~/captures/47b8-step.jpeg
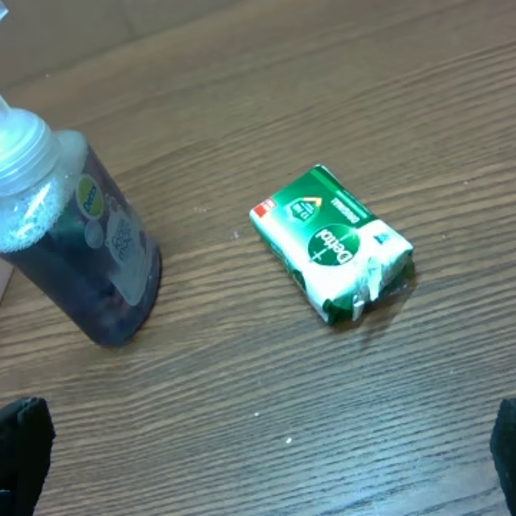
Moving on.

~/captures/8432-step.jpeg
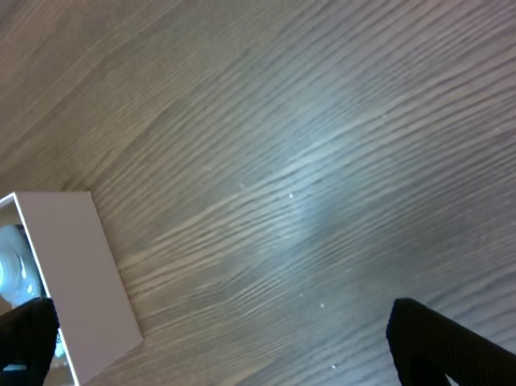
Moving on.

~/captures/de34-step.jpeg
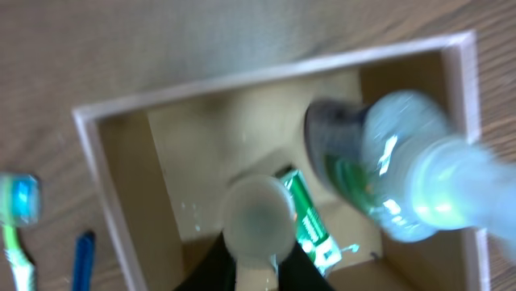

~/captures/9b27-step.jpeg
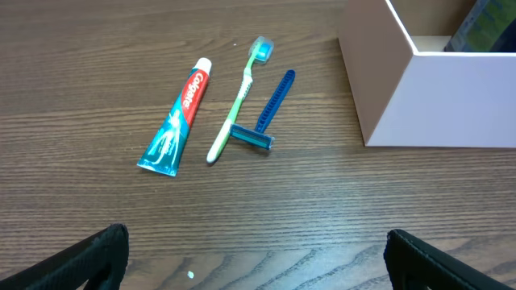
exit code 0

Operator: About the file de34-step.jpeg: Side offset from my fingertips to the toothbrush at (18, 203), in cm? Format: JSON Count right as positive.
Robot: {"right_cm": -18.3}
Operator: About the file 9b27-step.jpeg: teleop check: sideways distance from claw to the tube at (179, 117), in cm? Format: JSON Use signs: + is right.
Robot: {"right_cm": -7.7}
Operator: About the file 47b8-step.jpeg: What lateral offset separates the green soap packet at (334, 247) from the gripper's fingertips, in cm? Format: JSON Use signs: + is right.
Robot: {"right_cm": 3.5}
